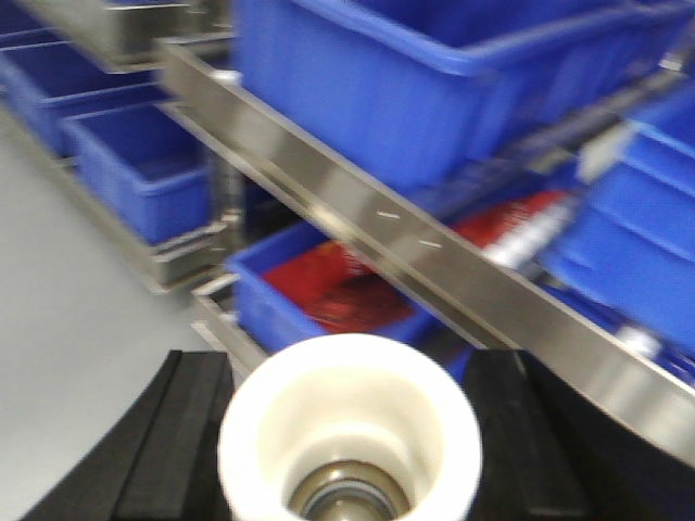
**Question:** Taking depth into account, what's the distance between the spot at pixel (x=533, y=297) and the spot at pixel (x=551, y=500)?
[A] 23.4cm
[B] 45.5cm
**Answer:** [B] 45.5cm

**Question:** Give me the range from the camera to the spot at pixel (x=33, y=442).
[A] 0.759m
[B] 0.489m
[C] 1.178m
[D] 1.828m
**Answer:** [C] 1.178m

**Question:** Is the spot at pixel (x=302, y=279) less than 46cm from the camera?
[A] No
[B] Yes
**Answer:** [A] No

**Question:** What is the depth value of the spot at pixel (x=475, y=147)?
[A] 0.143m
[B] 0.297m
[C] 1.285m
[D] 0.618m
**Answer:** [D] 0.618m

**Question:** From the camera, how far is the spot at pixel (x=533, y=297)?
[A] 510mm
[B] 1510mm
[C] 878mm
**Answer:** [A] 510mm

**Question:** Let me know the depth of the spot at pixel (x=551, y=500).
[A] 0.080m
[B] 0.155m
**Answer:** [A] 0.080m

